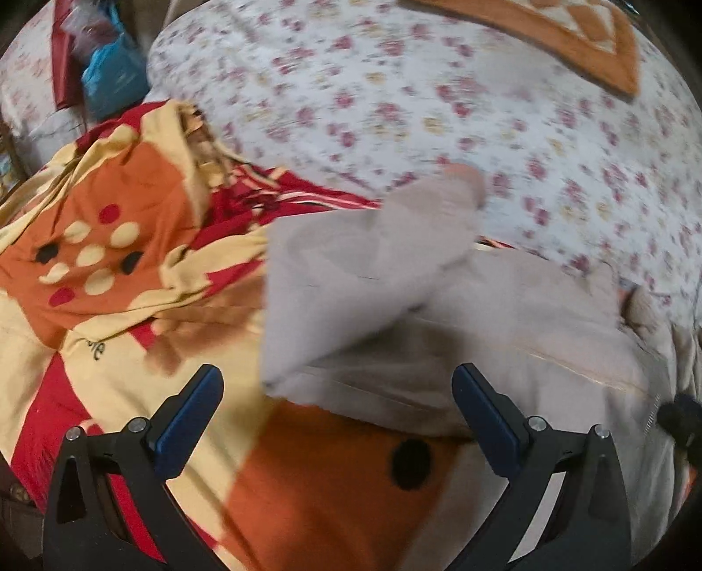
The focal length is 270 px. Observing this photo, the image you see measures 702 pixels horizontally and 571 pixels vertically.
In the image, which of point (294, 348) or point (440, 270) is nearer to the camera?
point (294, 348)

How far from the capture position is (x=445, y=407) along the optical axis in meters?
0.14

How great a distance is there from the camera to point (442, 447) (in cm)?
13.5

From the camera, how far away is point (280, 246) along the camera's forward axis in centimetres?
20.5

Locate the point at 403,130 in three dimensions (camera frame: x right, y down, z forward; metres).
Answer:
(0.065, -0.187, 0.286)

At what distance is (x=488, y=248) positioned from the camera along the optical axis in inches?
11.04

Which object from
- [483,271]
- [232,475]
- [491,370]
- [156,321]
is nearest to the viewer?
[232,475]

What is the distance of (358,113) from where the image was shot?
0.965ft

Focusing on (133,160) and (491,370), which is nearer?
(491,370)

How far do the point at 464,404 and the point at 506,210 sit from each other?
0.27m

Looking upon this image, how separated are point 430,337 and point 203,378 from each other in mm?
130

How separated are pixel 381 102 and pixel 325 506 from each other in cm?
39.2

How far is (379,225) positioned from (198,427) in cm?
23.4

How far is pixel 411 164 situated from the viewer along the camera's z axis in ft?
0.97

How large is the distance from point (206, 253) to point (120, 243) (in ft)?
0.39

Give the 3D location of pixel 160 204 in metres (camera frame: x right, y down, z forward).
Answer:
(-0.212, -0.092, 0.241)

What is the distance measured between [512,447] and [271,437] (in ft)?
0.41

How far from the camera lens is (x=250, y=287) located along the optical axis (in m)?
0.20

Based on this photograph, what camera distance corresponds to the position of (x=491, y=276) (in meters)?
0.22

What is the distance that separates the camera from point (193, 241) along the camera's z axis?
0.25 m

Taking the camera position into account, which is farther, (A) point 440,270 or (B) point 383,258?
(B) point 383,258

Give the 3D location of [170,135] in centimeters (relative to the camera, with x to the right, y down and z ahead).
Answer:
(-23.3, -19.8, 25.5)

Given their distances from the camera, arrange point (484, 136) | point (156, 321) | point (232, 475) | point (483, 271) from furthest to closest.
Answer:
point (484, 136)
point (483, 271)
point (156, 321)
point (232, 475)
